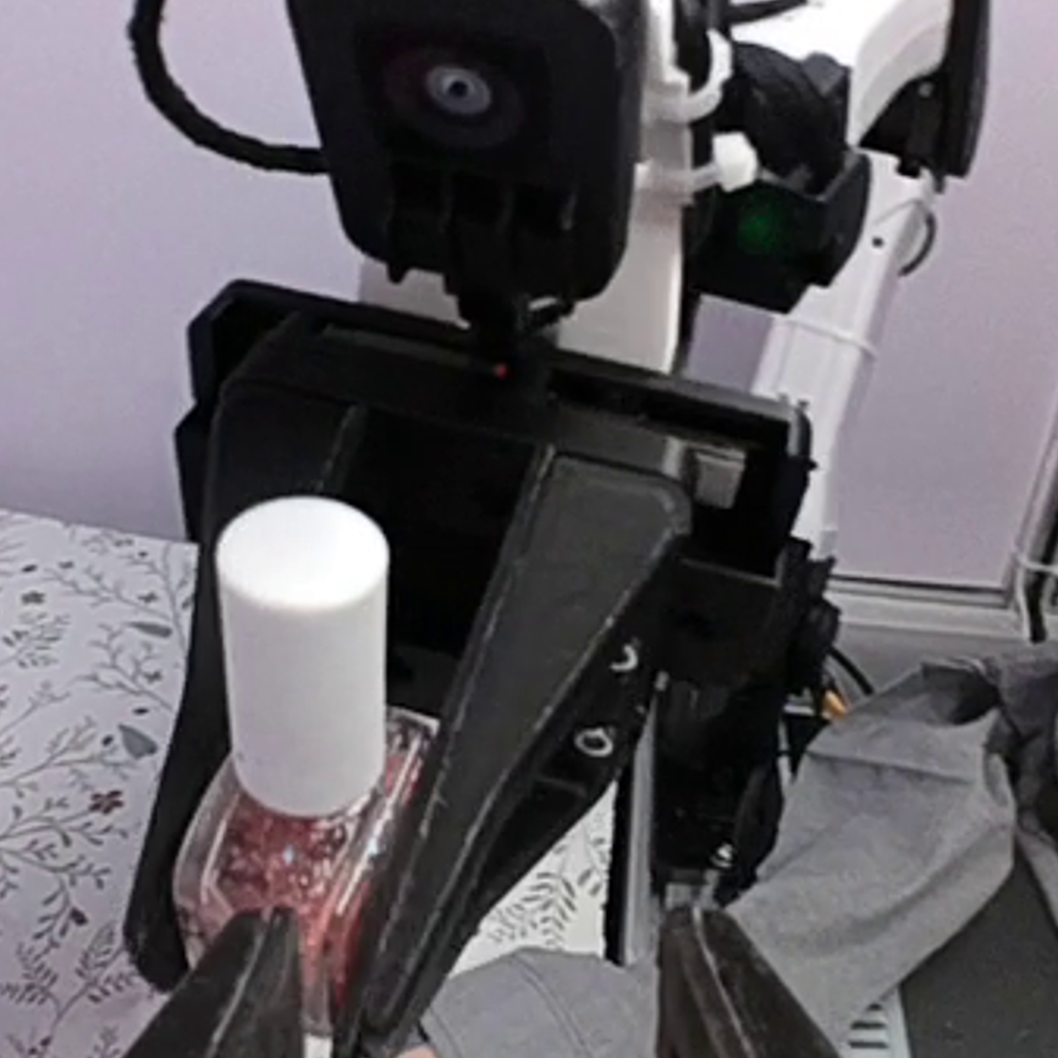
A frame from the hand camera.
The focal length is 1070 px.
1. Tell me the distance from the viewpoint to the bottle at column 293, row 824. Report lengths in centimetres.
10.5 centimeters
2. what's the real distance the bottle at column 293, row 824 to the white brush cap at column 302, row 563
Report lengths in centimetres.
3.2 centimeters
3. Jaw opening for the white brush cap at column 302, row 563 (centimetres)?
1.5 centimeters
